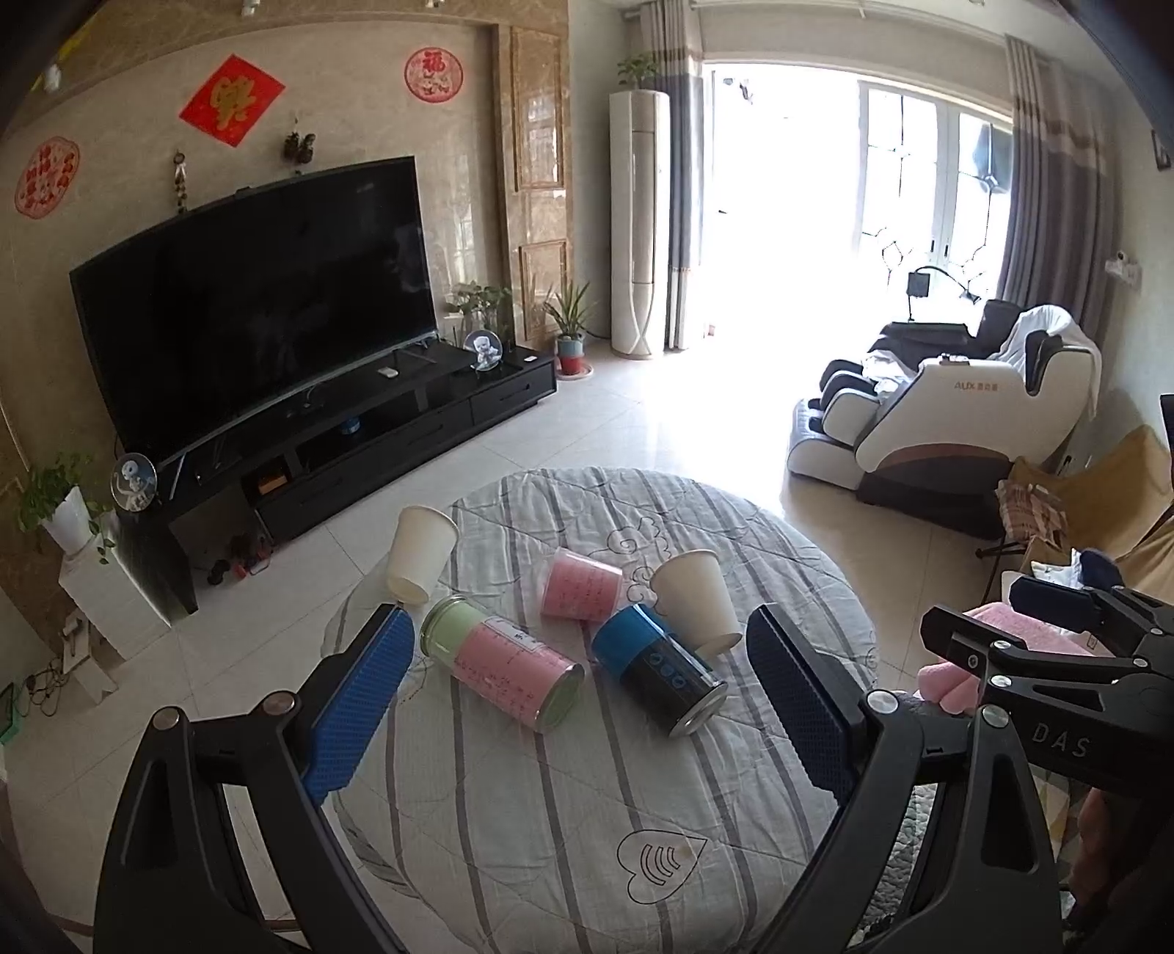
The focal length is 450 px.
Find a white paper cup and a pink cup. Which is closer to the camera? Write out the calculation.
White paper cup: pixel (425, 534), depth ≈ 45.0 cm
Pink cup: pixel (585, 588), depth ≈ 40.3 cm
Comparison: 40.3 < 45.0
Closer to the camera: pink cup
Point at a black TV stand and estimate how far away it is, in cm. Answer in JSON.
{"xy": [299, 468], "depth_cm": 142.7}
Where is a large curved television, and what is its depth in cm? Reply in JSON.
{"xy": [234, 306], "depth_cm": 116.1}
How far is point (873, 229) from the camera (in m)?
1.868
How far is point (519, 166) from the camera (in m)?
1.830
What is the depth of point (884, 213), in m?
1.765
